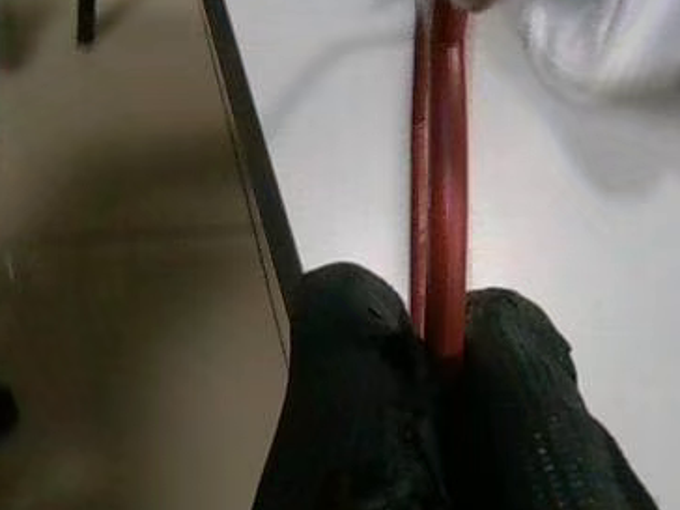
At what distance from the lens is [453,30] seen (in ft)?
0.258

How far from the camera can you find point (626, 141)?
232mm

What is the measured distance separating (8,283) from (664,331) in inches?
33.63

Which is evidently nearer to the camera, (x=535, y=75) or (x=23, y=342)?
(x=535, y=75)

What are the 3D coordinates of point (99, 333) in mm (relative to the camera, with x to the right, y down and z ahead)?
(-281, 93, 909)

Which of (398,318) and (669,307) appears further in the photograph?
(669,307)

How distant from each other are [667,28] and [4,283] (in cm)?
83.7

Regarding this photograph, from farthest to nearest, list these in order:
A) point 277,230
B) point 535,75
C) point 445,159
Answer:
point 535,75 → point 277,230 → point 445,159

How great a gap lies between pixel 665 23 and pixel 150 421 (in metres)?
0.763

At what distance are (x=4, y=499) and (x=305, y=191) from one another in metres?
0.768

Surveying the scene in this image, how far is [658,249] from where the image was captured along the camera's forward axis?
21.1cm

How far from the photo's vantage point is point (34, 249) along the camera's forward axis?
3.071ft

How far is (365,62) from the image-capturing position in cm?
21.6

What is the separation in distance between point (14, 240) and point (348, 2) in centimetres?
81.3

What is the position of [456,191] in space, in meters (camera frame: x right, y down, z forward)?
(0.012, -0.006, 0.078)

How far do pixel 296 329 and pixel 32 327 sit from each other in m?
0.881

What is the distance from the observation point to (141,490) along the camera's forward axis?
33.36 inches

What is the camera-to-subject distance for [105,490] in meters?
0.840

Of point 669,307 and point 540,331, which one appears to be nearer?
point 540,331

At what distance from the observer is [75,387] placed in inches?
34.41

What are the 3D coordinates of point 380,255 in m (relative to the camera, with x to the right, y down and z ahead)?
(0.010, 0.000, 0.181)

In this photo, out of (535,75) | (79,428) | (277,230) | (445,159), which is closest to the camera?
(445,159)

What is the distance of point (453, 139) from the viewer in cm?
7.9
